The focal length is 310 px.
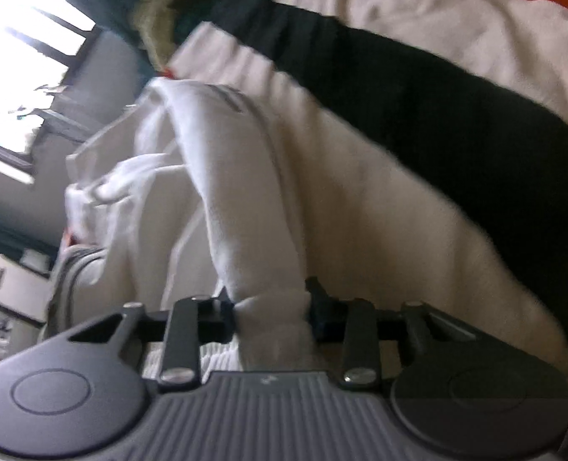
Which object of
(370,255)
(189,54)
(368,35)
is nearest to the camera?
(370,255)

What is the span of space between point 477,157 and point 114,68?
1795 mm

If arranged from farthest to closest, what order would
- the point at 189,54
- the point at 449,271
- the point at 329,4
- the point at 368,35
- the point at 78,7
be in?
the point at 78,7, the point at 189,54, the point at 329,4, the point at 368,35, the point at 449,271

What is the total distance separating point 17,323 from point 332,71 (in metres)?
1.790

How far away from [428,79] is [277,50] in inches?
8.63

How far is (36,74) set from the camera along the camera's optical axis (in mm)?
1245

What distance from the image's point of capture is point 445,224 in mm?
158

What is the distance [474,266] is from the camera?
141 mm

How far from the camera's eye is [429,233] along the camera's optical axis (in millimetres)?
164

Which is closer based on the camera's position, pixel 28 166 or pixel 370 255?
pixel 370 255

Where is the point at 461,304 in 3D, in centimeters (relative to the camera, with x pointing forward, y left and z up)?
(14.1, -9.3, -3.9)

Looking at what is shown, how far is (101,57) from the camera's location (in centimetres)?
128.7

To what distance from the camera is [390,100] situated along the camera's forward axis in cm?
20.8

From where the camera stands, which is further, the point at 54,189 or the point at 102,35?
the point at 54,189

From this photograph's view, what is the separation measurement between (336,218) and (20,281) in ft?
5.644

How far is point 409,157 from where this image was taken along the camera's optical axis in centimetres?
18.5

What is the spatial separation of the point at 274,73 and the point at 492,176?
0.266 metres

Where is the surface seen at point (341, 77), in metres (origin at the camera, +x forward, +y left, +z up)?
(0.251, -0.052, 0.135)

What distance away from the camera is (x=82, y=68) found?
50.23 inches

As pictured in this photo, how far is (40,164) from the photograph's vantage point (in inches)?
57.46

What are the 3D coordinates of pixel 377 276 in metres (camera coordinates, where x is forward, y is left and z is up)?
(0.179, -0.055, -0.028)

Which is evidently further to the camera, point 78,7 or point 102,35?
point 102,35

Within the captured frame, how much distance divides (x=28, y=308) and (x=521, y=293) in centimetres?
172.6
